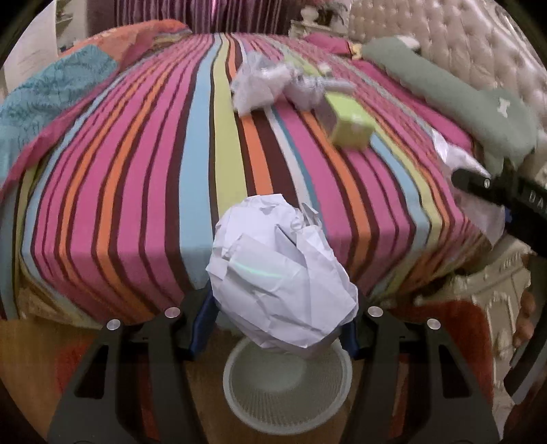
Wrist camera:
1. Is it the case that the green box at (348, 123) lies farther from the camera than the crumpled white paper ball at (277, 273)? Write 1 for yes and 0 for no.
1
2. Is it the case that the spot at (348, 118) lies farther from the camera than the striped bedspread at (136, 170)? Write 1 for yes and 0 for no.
1
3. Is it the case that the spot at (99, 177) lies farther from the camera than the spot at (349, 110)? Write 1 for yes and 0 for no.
0
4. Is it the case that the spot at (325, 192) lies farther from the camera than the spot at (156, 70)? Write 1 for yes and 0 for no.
0
